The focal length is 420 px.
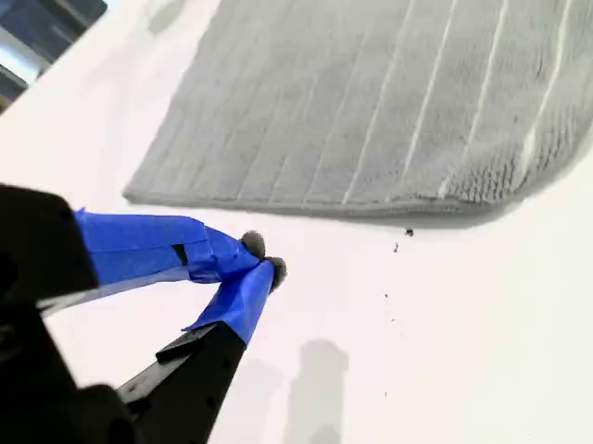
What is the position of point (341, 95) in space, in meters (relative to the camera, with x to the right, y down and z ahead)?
(0.021, -0.064, 0.215)

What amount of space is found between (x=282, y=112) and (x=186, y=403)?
18.9 cm

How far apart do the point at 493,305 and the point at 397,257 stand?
38mm

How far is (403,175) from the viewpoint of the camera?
0.174 meters

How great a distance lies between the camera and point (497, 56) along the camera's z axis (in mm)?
168

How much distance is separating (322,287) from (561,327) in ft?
0.284

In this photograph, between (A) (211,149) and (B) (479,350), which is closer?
(B) (479,350)

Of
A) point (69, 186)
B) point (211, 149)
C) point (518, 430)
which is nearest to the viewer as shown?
point (518, 430)

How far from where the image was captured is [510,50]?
0.544 ft

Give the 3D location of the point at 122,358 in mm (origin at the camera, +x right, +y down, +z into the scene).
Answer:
(-96, 75, 229)

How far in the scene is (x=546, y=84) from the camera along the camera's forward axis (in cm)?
15.3

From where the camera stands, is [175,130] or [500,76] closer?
[500,76]

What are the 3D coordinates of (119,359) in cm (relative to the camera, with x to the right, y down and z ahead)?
(-9.8, 7.5, 22.9)

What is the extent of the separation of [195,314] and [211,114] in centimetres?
14.6

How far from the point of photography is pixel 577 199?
13.6cm

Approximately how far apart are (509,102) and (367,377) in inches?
4.58

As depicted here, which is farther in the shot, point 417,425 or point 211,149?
point 211,149

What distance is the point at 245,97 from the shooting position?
0.276 m

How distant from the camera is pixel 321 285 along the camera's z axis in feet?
0.590

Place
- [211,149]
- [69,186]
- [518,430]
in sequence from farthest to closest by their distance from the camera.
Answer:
[69,186] > [211,149] > [518,430]

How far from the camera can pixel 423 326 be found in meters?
0.151

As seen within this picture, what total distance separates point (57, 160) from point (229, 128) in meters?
0.259

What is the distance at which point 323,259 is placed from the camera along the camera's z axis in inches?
7.25
